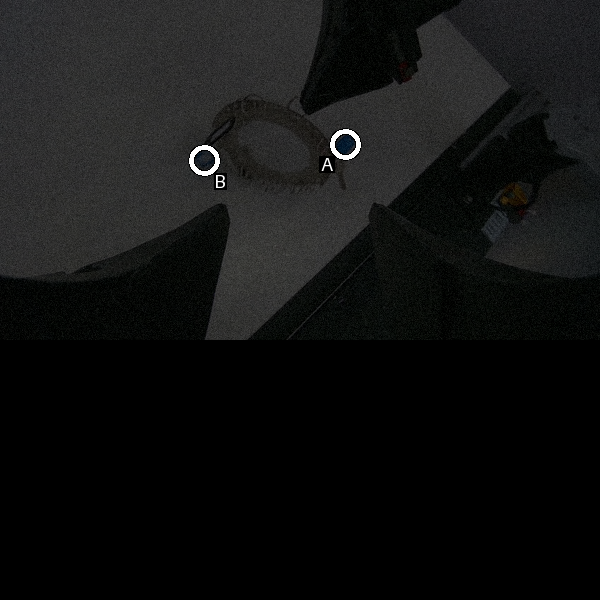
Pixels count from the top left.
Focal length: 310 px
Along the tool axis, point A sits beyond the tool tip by 26.6cm.
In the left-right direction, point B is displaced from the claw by 13.7cm left.
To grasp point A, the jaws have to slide right.
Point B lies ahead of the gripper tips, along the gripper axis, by 20.4cm.
